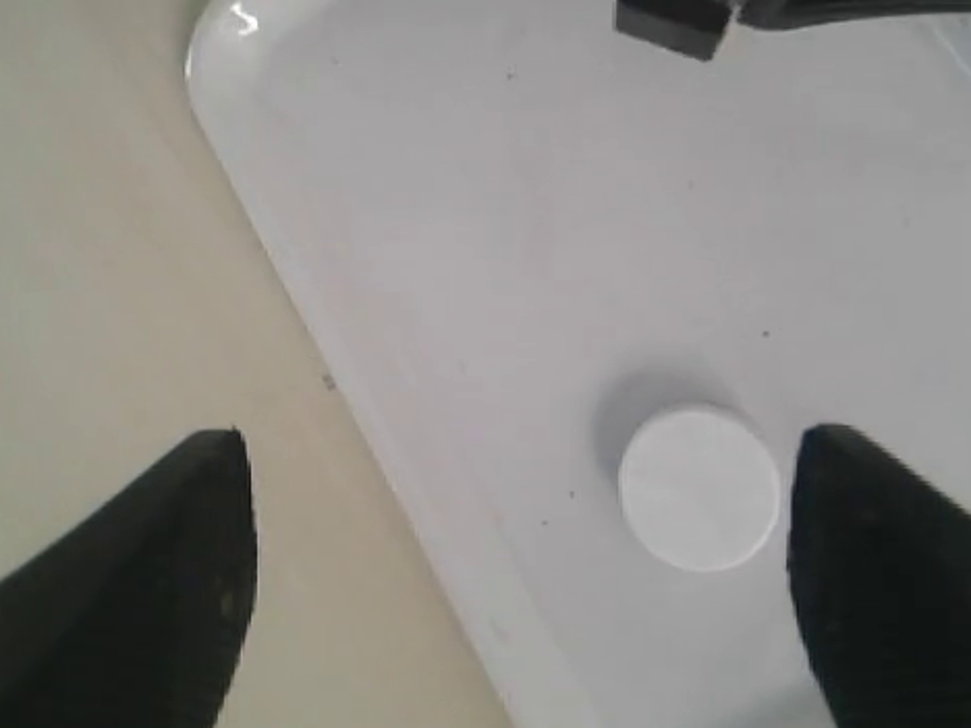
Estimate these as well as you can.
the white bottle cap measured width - 43 mm
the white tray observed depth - 301 mm
